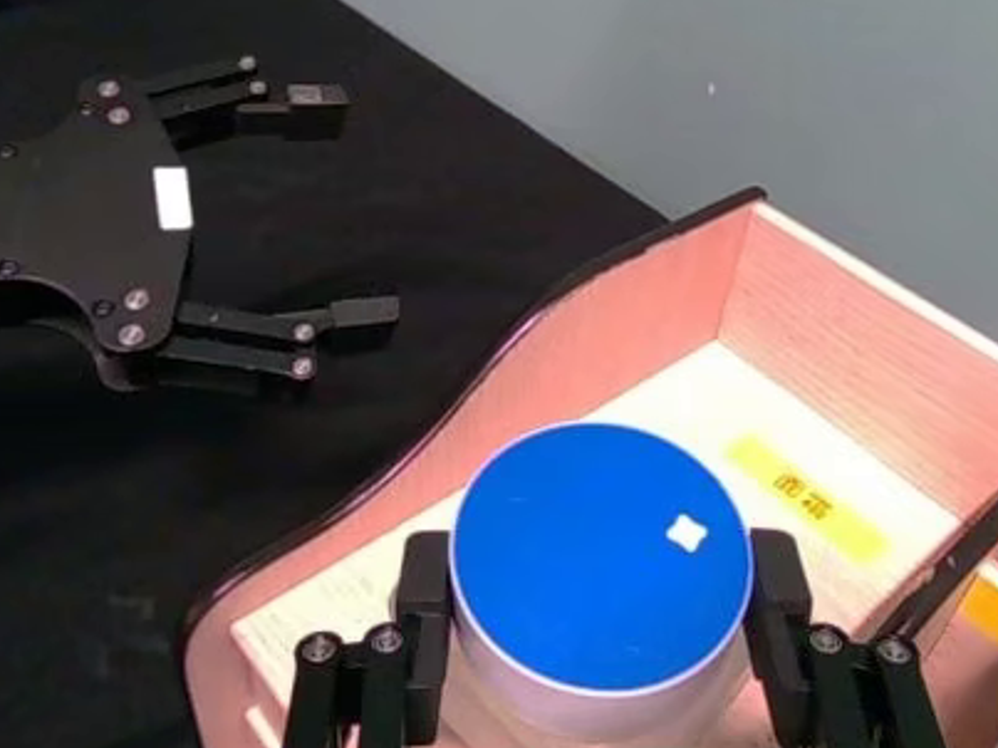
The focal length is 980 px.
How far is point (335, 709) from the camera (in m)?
0.130
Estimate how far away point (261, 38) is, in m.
0.645
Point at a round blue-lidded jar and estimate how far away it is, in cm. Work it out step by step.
Position in the image: (600, 551)
Opposite edges: (601, 424), (601, 739)
Span in pixels = 739 − 424 = 315 px
True span ≈ 4.7 cm
Depth = focal length × true span / span in pixels = 980 × 4.7 / 315 = 14.6 cm
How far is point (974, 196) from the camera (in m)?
0.397
